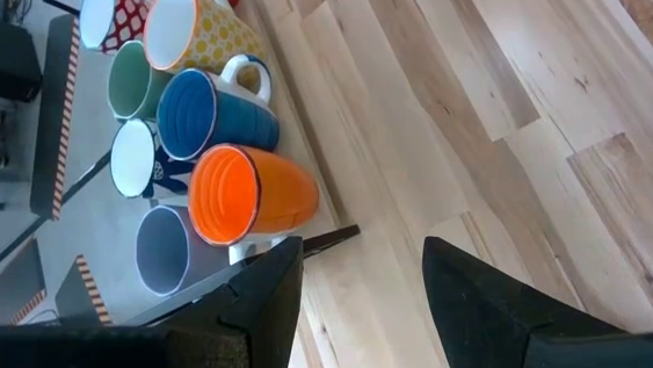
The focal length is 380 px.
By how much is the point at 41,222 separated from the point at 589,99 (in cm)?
289.2

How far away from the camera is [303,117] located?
1.503ft

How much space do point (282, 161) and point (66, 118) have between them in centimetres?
242.3

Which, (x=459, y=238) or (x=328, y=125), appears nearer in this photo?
(x=459, y=238)

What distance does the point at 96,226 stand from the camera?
1.996m

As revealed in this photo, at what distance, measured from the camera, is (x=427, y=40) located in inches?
14.89

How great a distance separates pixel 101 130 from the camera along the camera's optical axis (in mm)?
2007

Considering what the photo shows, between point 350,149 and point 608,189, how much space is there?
23.8 centimetres

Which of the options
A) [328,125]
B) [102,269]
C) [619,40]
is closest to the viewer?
[619,40]

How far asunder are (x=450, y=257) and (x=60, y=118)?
8.992ft

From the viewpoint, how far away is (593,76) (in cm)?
29.8

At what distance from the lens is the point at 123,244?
184.4 cm

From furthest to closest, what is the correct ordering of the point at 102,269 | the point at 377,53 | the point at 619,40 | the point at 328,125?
the point at 102,269 → the point at 328,125 → the point at 377,53 → the point at 619,40

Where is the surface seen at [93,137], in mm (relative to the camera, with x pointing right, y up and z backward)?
(-1265, 251, -2056)

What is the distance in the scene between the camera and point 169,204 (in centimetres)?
36.5

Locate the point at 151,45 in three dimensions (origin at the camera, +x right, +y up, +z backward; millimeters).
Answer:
(-175, 138, -379)

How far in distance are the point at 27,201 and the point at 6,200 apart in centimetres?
33.1

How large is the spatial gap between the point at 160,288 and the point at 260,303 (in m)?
0.353

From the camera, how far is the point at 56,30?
2.371 metres

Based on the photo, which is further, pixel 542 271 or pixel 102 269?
pixel 102 269

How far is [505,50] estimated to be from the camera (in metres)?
0.337

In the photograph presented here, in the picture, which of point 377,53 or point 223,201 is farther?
point 377,53

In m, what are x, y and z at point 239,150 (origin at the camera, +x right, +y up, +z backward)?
(-0.070, 0.027, -0.305)
